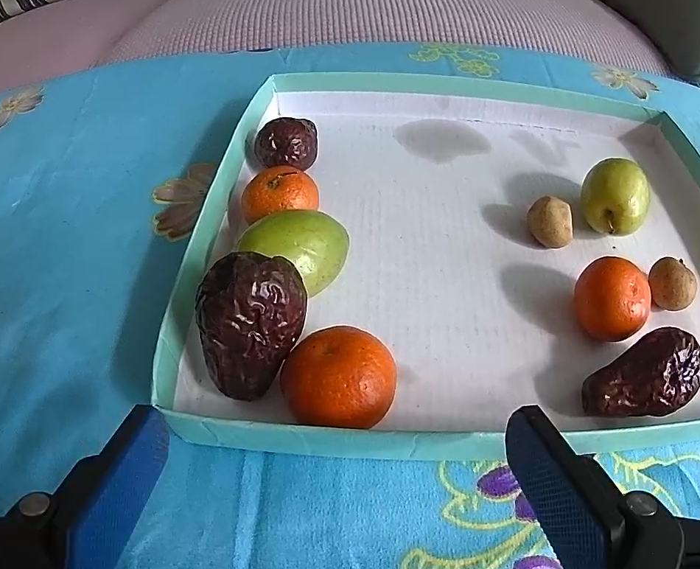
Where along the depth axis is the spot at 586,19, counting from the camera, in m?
0.443 metres

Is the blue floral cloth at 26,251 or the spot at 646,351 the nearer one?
the spot at 646,351

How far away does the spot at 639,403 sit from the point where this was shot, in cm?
14.2 centimetres

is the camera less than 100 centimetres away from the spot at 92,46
yep

